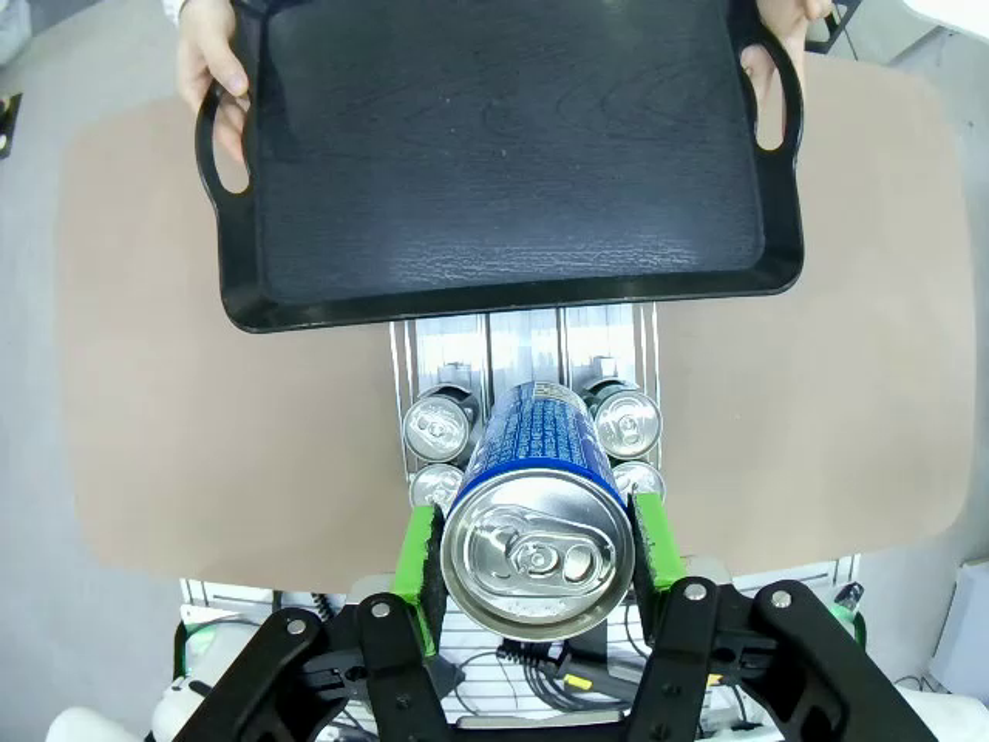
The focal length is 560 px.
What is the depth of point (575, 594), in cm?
13.5
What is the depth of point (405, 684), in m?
0.089
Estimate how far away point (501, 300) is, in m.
0.349
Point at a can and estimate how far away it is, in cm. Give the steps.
Position in the image: (536, 552)
Opposite edges: (441, 545), (616, 487)
Size in pixels = sqrt((616 - 441)^2 + (545 - 487)^2) = 184 px
Physical size ≈ 4.6 cm
Distance = focal length * physical size / size in pixels = 560 * 4.6 / 184 = 14.0 cm
